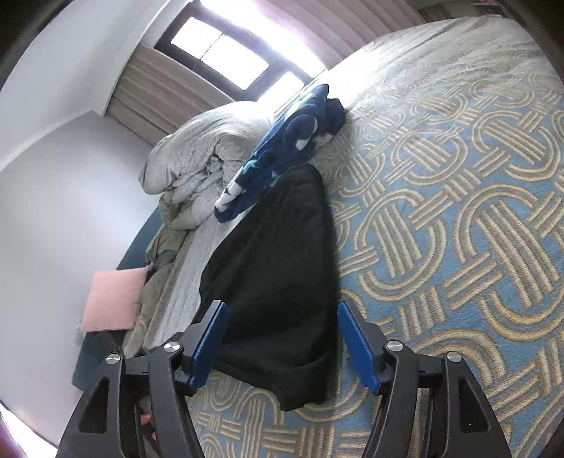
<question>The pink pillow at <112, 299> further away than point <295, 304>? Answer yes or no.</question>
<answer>yes</answer>
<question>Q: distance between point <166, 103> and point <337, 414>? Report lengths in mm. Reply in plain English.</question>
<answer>The estimated distance from point <337, 414> to point <166, 103> is 2522 mm.</answer>
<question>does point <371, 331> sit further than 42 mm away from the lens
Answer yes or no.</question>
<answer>yes</answer>
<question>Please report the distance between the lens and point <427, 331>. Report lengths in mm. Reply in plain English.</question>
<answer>Point <427, 331> sits 82 mm from the camera.</answer>
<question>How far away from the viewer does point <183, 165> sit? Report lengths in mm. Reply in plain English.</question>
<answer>Relative to the camera, point <183, 165> sits at a depth of 721 mm.</answer>
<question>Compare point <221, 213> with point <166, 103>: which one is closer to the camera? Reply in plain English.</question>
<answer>Depth-wise, of point <221, 213> and point <166, 103>, the nearer is point <221, 213>.</answer>
